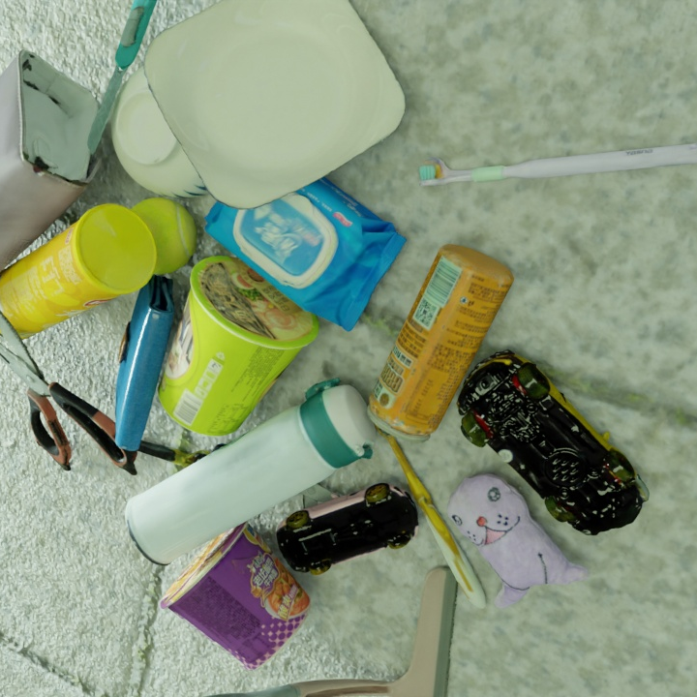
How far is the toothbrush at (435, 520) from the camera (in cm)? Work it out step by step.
Edge pixels: (383, 431), (484, 607)
True size across the line of sight ~ 16.7 cm
Size in pixels = sqrt((484 - 383)**2 + (607 - 431)**2) = 203 px
Focal length ~ 890 px
Distance from the camera = focal length * true size / size in pixels = 890 * 16.7 / 203 = 73.2 cm
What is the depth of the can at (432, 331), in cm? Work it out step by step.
Edge pixels: (481, 253), (392, 434)
True size across the line of sight ~ 15.3 cm
Size in pixels = sqrt((481 - 392)**2 + (434 - 253)**2) = 202 px
Distance from the camera = focal length * true size / size in pixels = 890 * 15.3 / 202 = 67.4 cm
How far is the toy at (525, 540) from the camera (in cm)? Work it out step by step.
Edge pixels: (481, 474), (539, 585)
True size across the line of sight ~ 9.8 cm
Size in pixels = sqrt((539 - 481)**2 + (585 - 474)**2) = 125 px
Distance from the camera = focal length * true size / size in pixels = 890 * 9.8 / 125 = 69.8 cm
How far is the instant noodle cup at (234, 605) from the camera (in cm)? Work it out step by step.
Edge pixels: (196, 557), (287, 639)
True size across the line of sight ~ 10.9 cm
Size in pixels = sqrt((287 - 196)**2 + (639 - 557)**2) = 122 px
Distance from the camera = focal length * true size / size in pixels = 890 * 10.9 / 122 = 79.5 cm
